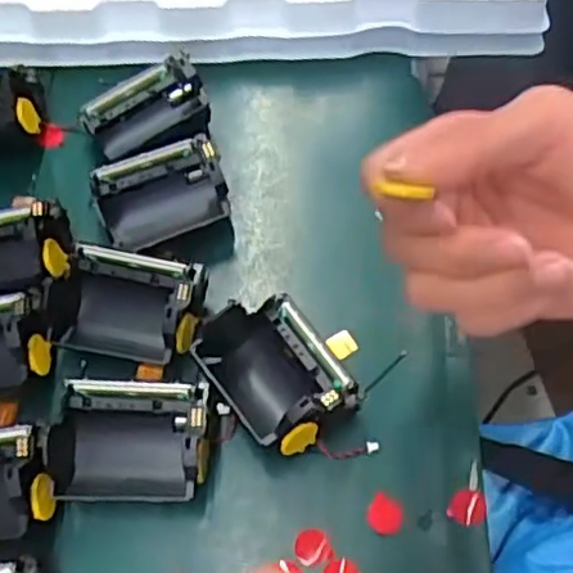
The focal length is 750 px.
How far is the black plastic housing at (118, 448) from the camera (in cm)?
34.8
